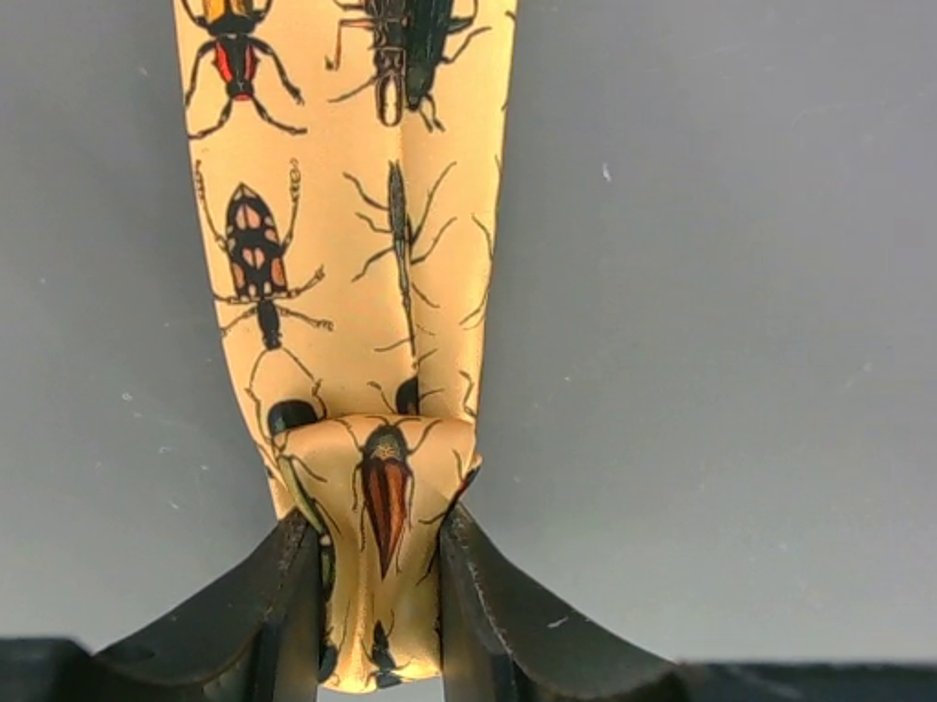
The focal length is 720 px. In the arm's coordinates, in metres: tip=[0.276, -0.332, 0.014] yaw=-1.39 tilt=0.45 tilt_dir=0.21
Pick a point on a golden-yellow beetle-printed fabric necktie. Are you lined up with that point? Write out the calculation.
Golden-yellow beetle-printed fabric necktie: pixel (343, 103)
Going straight down, the gripper lands at: (380, 516)
Offset right in the picture ~ -0.005 m
Offset up in the picture ~ 0.079 m
Picture right, in the arm's axes = (cos(yaw), sin(yaw)) = (cos(-1.39), sin(-1.39)) = (0.180, -0.984)
Picture up, in the arm's axes = (-sin(yaw), cos(yaw)) = (0.984, 0.180)
Move = offset right * picture right + offset up * picture up = -0.005 * (0.180, -0.984) + 0.079 * (0.984, 0.180) = (0.077, 0.019) m
Target = tip + move = (0.276, -0.332) + (0.077, 0.019) = (0.353, -0.313) m
Length of the move = sqrt(0.077**2 + 0.019**2) = 0.079 m
Lined up (within 0.02 m)? 0.079 >= 0.02, so no
